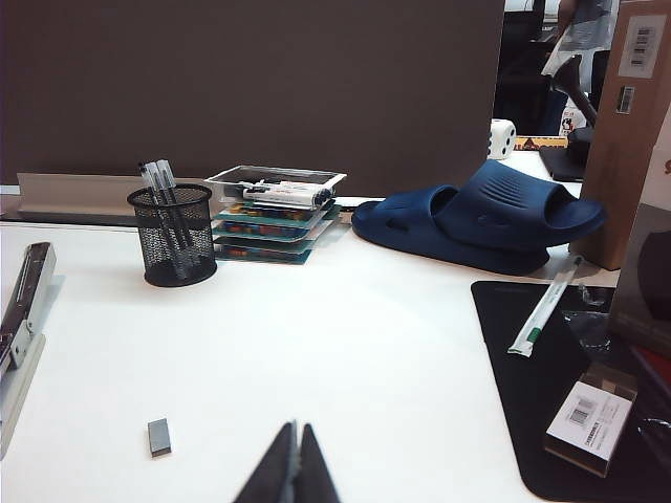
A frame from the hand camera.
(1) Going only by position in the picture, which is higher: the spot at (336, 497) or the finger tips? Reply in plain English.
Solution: The finger tips are higher in the picture.
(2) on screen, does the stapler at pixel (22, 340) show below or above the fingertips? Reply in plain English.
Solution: The stapler at pixel (22, 340) appears above the fingertips in the photo.
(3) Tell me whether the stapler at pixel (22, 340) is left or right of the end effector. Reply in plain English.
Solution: With the gripper as reference, the stapler at pixel (22, 340) sits to the left.
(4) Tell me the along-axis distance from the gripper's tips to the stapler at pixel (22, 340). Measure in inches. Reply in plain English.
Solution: Looking down the gripper's axis, the fingertips are behind the stapler at pixel (22, 340) by 9.7in.
